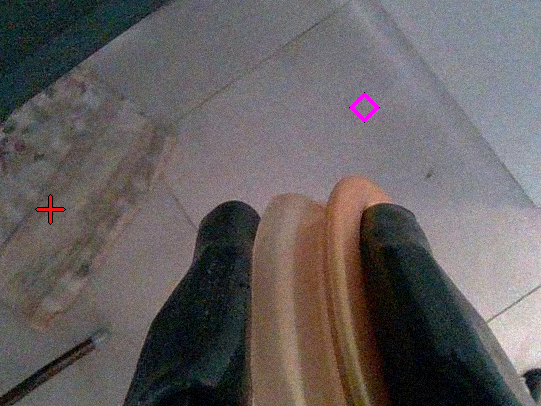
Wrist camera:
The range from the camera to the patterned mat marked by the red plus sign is 72 cm.
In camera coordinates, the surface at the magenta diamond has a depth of 69 cm.
